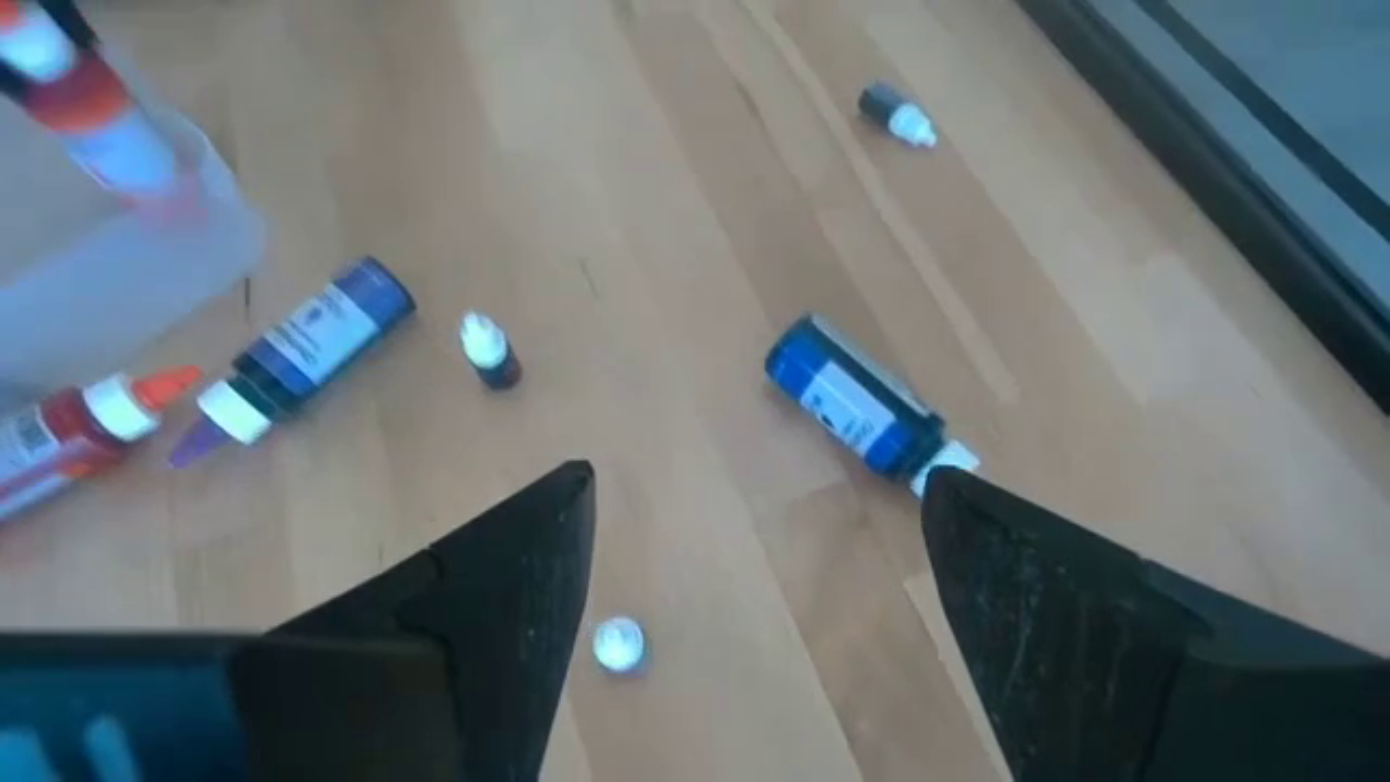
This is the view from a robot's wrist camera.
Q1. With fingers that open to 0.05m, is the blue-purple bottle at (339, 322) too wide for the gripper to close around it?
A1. No

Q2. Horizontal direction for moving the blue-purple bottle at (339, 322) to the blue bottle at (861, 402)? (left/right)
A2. right

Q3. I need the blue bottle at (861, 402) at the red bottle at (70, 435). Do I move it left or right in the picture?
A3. left

